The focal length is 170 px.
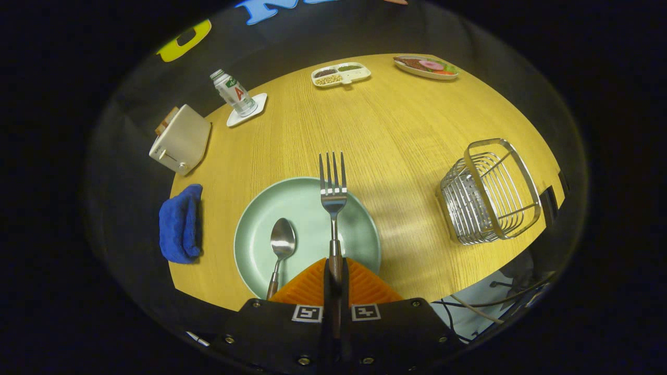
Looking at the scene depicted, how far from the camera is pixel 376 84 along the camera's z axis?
33.2 cm

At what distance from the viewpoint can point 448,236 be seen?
0.177 metres

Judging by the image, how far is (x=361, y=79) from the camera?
34.3 centimetres

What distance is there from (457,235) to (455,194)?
0.179ft

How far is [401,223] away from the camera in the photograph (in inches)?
7.81

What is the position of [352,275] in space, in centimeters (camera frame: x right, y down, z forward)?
(1.1, 6.6, 10.9)

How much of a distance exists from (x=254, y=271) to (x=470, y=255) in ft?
0.964

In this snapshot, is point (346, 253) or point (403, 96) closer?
point (346, 253)

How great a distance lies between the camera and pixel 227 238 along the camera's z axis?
24.0 cm

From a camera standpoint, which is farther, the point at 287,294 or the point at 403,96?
the point at 403,96

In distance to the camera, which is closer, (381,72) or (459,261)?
(459,261)

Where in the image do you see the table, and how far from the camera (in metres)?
(396, 130), 0.257 metres

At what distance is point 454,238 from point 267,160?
32.2 centimetres

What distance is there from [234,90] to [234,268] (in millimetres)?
437

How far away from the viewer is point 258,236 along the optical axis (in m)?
0.221

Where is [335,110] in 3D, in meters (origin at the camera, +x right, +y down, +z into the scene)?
(-0.005, -0.194, 0.307)

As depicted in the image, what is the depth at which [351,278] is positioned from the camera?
10.4 cm

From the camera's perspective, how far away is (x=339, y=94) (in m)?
0.333
